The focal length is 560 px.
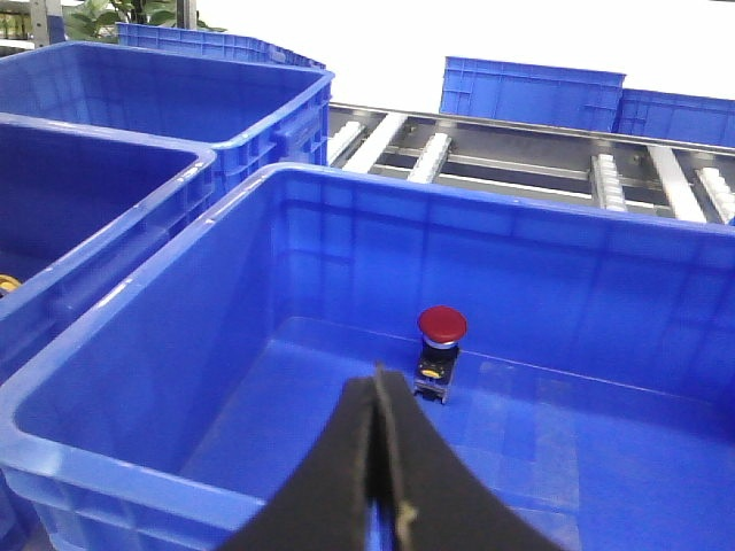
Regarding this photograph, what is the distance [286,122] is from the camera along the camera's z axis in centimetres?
57.5

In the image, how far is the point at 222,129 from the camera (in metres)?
0.81

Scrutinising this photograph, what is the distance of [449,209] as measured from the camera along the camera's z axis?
0.43m

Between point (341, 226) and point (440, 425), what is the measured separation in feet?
0.57

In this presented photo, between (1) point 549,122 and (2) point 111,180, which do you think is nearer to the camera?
(2) point 111,180

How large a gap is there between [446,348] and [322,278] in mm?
137

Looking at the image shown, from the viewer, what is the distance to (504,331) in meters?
0.47

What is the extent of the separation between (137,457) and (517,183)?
0.92 meters

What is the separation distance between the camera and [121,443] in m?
0.31

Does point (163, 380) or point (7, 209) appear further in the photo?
point (7, 209)

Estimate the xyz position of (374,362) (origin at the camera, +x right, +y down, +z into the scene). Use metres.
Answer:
(0.002, 0.083, 0.473)

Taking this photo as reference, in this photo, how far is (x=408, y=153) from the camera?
114.0cm

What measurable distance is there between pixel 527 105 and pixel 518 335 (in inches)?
28.97

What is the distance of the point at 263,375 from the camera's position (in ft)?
1.51

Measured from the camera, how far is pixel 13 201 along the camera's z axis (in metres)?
0.56

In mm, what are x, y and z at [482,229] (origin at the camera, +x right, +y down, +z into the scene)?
(84, -26, 429)

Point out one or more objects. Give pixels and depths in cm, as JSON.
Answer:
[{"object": "box", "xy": [173, 344], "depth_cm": 34.4}, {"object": "single red-capped button", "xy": [441, 326], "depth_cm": 41.8}]

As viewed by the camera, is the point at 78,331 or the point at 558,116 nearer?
the point at 78,331
